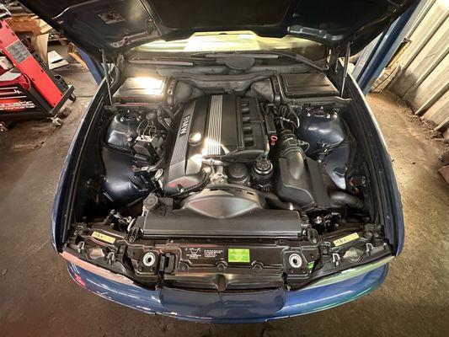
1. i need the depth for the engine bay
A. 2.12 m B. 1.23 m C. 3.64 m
B
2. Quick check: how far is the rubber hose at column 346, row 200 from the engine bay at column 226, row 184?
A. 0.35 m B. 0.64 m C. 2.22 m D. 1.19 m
B
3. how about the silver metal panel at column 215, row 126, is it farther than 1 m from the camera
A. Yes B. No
A
